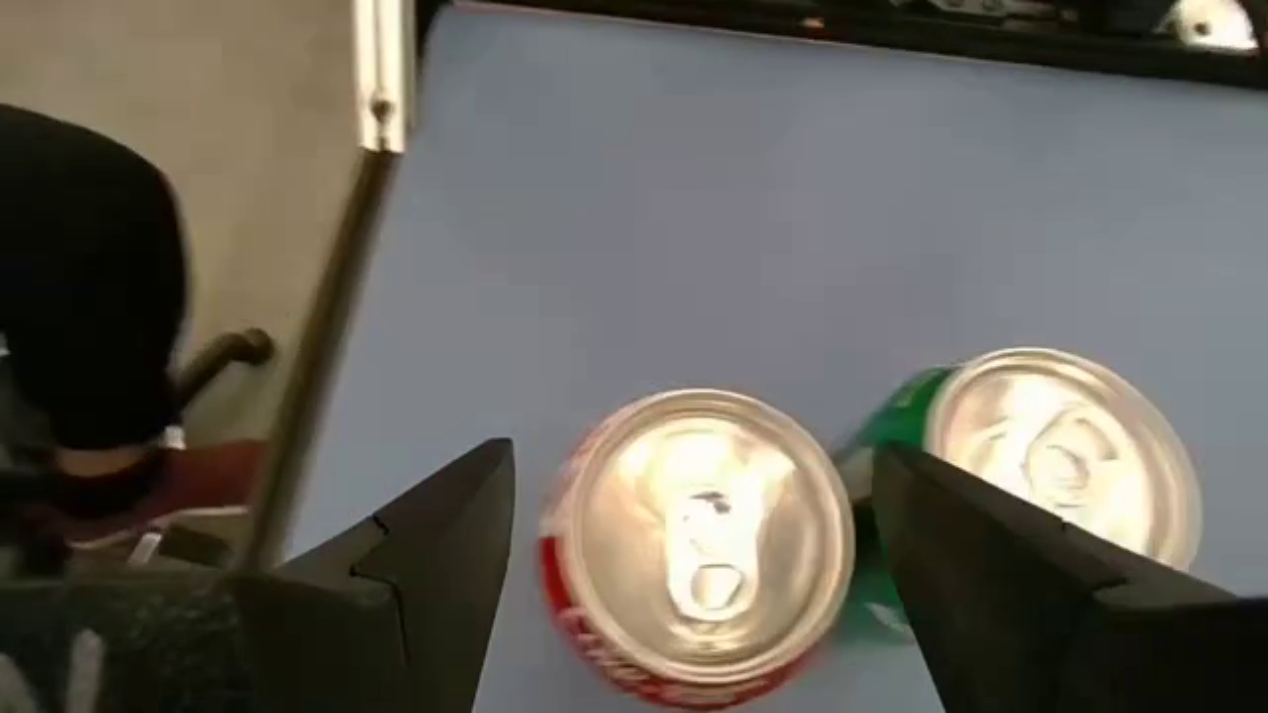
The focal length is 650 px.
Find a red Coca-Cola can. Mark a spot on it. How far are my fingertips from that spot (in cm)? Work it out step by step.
Where the fingertips would meet: pixel (700, 470), depth ≈ 10.9 cm
Red Coca-Cola can: pixel (698, 527), depth ≈ 11.4 cm
Ahead = object depth − fingertip depth = 11.4 − 10.9 = 0.5 cm
Right of the fingertips ≈ 0.0 cm
Down from the fingertips ≈ 1.1 cm
Total distance = √(ahead² + right² + down²) = √(0.5² + 0.0² + 1.1²) = 1.2 cm
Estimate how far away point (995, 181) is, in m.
0.317
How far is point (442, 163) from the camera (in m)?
0.292
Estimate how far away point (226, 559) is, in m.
0.207
